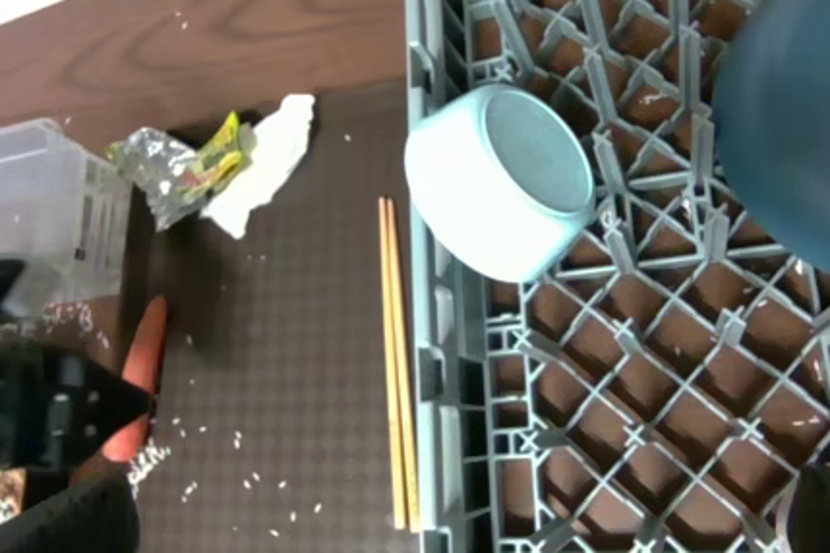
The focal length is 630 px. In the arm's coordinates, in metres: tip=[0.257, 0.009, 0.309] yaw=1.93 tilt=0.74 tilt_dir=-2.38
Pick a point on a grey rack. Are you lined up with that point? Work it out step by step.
Grey rack: pixel (594, 24)
Where the gripper would land if lowered vertically: (642, 464)
Offset right in the image ~ -0.011 m
Offset up in the image ~ 0.275 m
Image right, in the arm's axes = (cos(yaw), sin(yaw)) = (cos(1.93), sin(1.93)) = (-0.352, 0.936)
Image up, in the arm's axes = (-sin(yaw), cos(yaw)) = (-0.936, -0.352)
Move = offset right * image right + offset up * image up = -0.011 * (-0.352, 0.936) + 0.275 * (-0.936, -0.352) = (-0.254, -0.107) m
Target = tip + move = (0.257, 0.009) + (-0.254, -0.107) = (0.003, -0.098) m
Length of the move = sqrt((-0.254)**2 + (-0.107)**2) = 0.276 m
Lined up (within 0.02 m)? 0.276 >= 0.02, so no
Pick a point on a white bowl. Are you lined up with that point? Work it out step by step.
White bowl: pixel (496, 161)
Where the gripper would land if lowered vertically: (642, 464)
Offset right in the image ~ -0.056 m
Offset up in the image ~ 0.153 m
Image right, in the arm's axes = (cos(yaw), sin(yaw)) = (cos(1.93), sin(1.93)) = (-0.352, 0.936)
Image up, in the arm's axes = (-sin(yaw), cos(yaw)) = (-0.936, -0.352)
Move = offset right * image right + offset up * image up = -0.056 * (-0.352, 0.936) + 0.153 * (-0.936, -0.352) = (-0.123, -0.106) m
Target = tip + move = (0.257, 0.009) + (-0.123, -0.106) = (0.134, -0.097) m
Length of the move = sqrt((-0.123)**2 + (-0.106)**2) = 0.162 m
Lined up (within 0.02 m)? 0.162 >= 0.02, so no
